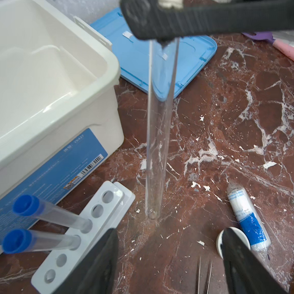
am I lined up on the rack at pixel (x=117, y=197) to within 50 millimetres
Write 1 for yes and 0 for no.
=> 0
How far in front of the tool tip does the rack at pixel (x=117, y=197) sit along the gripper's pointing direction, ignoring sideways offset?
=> Approximately 13.3 centimetres.
